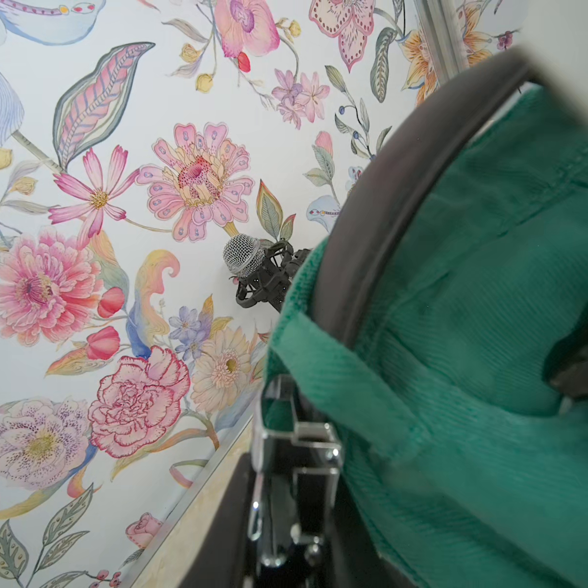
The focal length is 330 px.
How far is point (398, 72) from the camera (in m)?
0.580
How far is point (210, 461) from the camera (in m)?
0.546
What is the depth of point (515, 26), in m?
0.523
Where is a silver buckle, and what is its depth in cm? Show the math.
Pixel: (298, 458)
Edge pixels: (254, 470), (340, 473)
Size in pixels = √((340 − 254)² + (473 − 470)²) = 86 px
Actual size ≈ 1.9 cm
Distance = focal length × actual size / size in pixels = 330 × 1.9 / 86 = 7.3 cm
